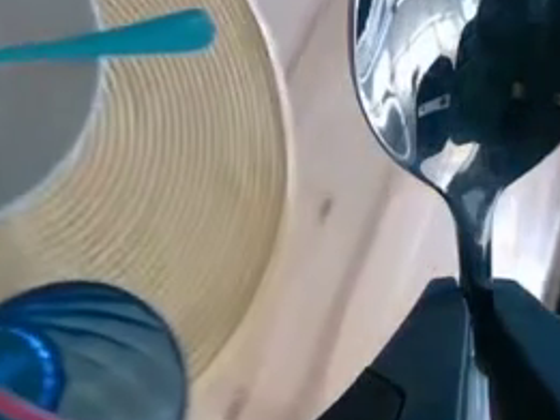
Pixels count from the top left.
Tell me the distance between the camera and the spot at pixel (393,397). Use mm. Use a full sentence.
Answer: The spot at pixel (393,397) sits 69 millimeters from the camera.
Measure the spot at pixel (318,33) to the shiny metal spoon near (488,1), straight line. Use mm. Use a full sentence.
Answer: The spot at pixel (318,33) and the shiny metal spoon near (488,1) sit about 421 millimeters from each other.
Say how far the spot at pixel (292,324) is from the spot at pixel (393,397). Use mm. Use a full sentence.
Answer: The spot at pixel (292,324) and the spot at pixel (393,397) are 400 millimeters apart.
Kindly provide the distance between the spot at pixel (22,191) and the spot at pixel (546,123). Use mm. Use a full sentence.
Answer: In the real scene, the spot at pixel (22,191) and the spot at pixel (546,123) are separated by 266 millimeters, point to point.
